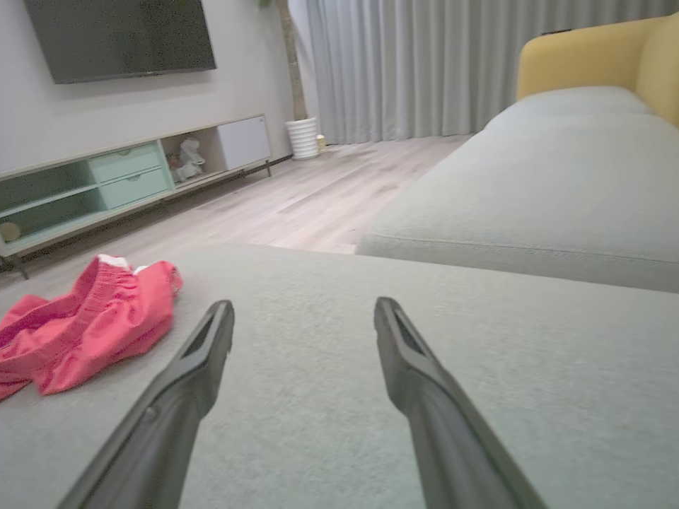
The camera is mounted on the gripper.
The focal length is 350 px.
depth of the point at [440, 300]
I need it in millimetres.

approximately 307 mm

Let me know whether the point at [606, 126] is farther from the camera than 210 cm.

no

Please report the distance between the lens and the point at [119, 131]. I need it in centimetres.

approximately 215.3 cm

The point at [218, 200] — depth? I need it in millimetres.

approximately 2481 mm

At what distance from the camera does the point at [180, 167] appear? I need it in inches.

approximately 96.1 in

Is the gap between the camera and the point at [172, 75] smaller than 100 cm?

no

